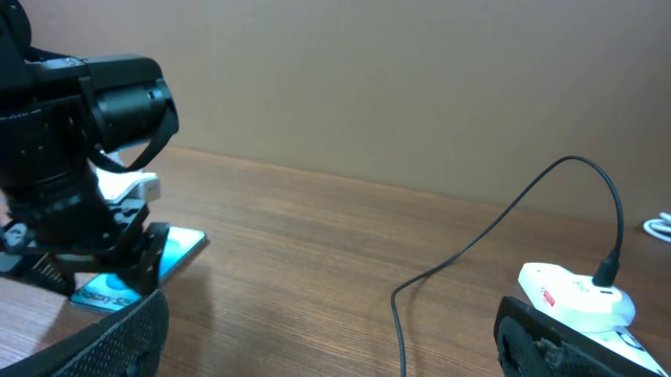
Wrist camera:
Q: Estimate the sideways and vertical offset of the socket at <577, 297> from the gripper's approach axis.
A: right by 21.7 centimetres; down by 14.3 centimetres
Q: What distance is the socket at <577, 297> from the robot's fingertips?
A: 30.6 centimetres
